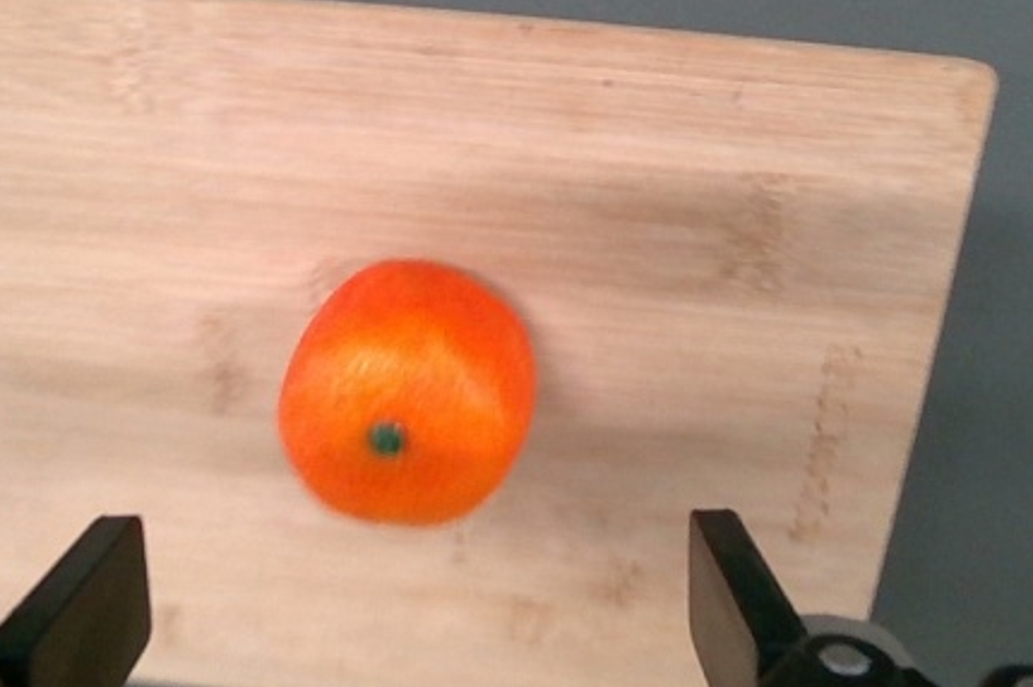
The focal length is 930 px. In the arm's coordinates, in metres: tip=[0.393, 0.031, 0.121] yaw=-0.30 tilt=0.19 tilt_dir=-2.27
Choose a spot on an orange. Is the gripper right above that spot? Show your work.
Orange: at (411, 378)
Spot straight below the gripper: (456, 410)
Offset right in the picture ≈ -0.011 m
Offset up in the picture ≈ 0.008 m
Picture right, in the arm's axes = (cos(yaw), sin(yaw)) = (cos(-0.30), sin(-0.30)) = (0.955, -0.296)
Picture up, in the arm's axes = (-sin(yaw), cos(yaw)) = (0.296, 0.955)
Move = offset right × picture right + offset up × picture up = -0.011 × (0.955, -0.296) + 0.008 × (0.296, 0.955) = (-0.008, 0.011) m
New position = tip + move = (0.393, 0.031) + (-0.008, 0.011) = (0.385, 0.042) m
Distance to move = √((-0.008)² + 0.011²) = 0.014 m
Lined up (within 0.02 m)? 0.014 < 0.02, so yes
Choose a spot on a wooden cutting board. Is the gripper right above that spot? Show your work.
Wooden cutting board: at (118, 186)
Spot straight below the gripper: (456, 410)
Offset right in the picture ≈ -0.105 m
Offset up in the picture ≈ 0.044 m
Picture right, in the arm's axes = (cos(yaw), sin(yaw)) = (cos(-0.30), sin(-0.30)) = (0.955, -0.296)
Picture up, in the arm's axes = (-sin(yaw), cos(yaw)) = (0.296, 0.955)
Move = offset right × picture right + offset up × picture up = -0.105 × (0.955, -0.296) + 0.044 × (0.296, 0.955) = (-0.087, 0.073) m
New position = tip + move = (0.393, 0.031) + (-0.087, 0.073) = (0.306, 0.104) m
Distance to move = √((-0.087)² + 0.073²) = 0.114 m
Lined up (within 0.02 m)? 0.114 ≥ 0.02, so no
